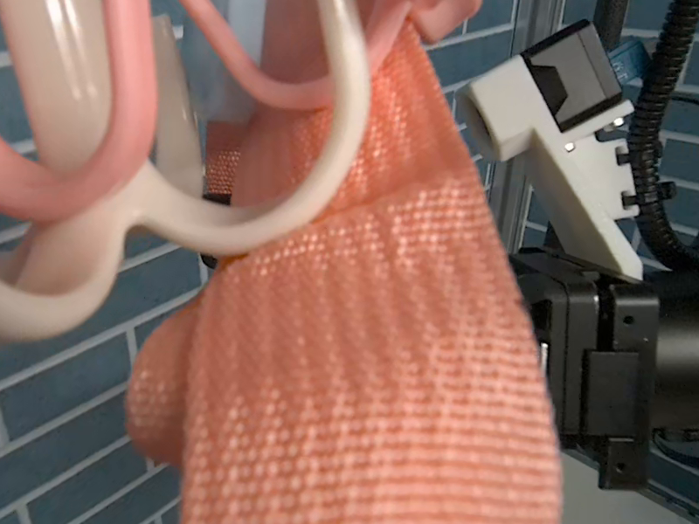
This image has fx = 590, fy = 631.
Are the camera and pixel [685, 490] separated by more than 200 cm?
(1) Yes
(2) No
2
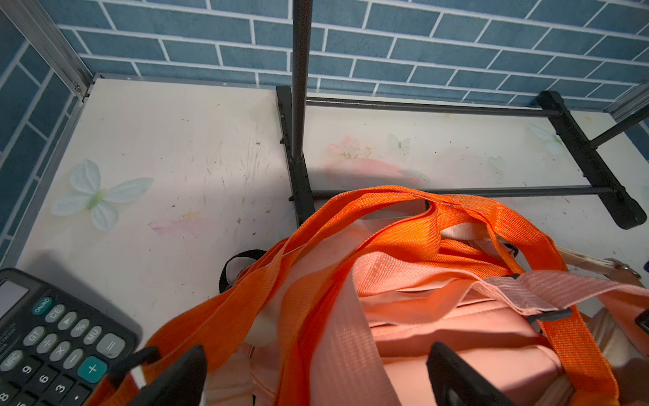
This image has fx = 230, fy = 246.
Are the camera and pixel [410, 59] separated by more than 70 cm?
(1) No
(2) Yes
1
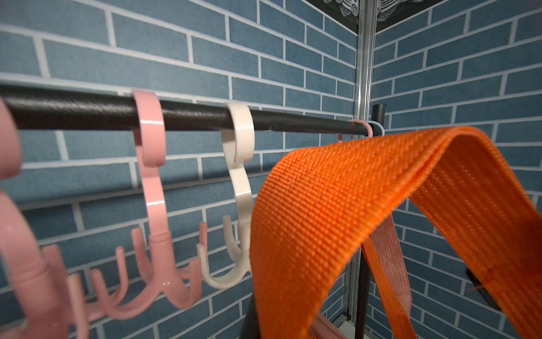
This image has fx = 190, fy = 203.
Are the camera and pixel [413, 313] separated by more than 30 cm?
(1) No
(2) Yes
2
